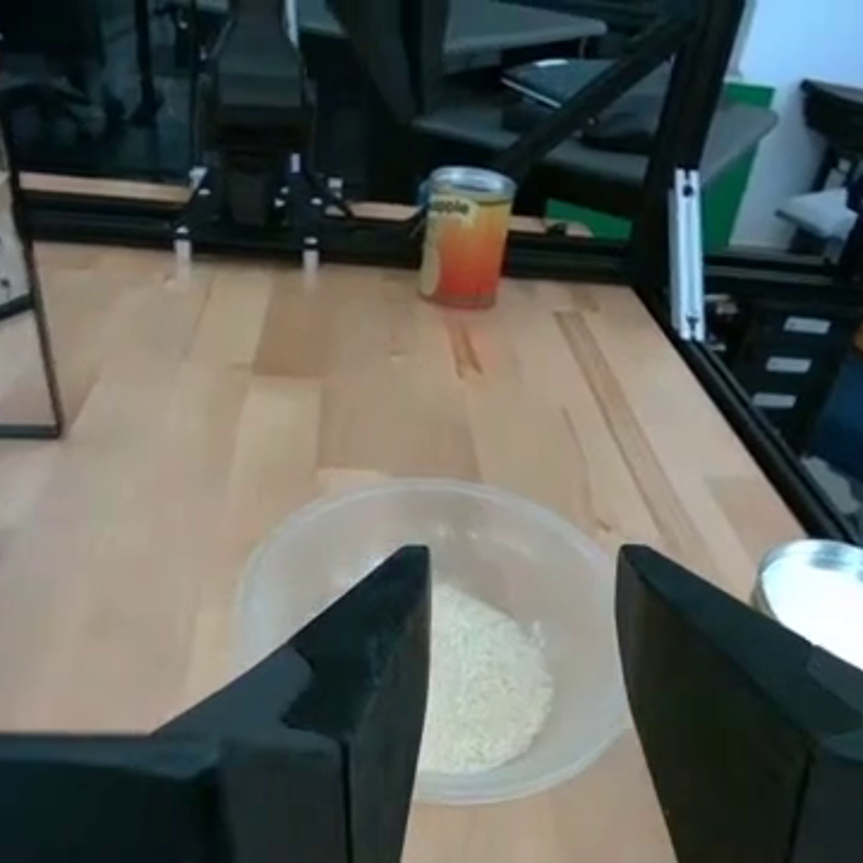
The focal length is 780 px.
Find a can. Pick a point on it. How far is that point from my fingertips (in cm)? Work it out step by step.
Where the fingertips would meet: at (520, 575), depth ≈ 11.0 cm
Can: at (471, 192), depth ≈ 58.7 cm
Forward = object depth - fingertip depth = 58.7 - 11.0 = 47.7 cm
Right of the fingertips ≈ 0.7 cm
Down from the fingertips ≈ -20.6 cm
Distance = √(forward² + right² + down²) = √(47.7² + 0.7² + (-20.6)²) = 52.0 cm
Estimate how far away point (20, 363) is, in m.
0.49
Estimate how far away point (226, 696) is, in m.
0.06
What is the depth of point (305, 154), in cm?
64.9
